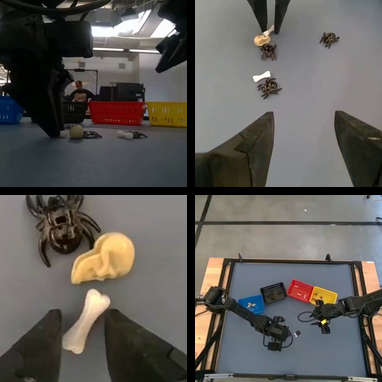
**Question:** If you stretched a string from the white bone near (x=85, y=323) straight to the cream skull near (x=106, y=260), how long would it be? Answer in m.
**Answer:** 0.025

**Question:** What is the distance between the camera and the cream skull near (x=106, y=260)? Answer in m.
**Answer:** 0.098

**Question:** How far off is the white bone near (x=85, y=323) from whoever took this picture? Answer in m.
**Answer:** 0.107

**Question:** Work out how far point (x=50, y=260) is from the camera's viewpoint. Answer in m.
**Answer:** 0.109

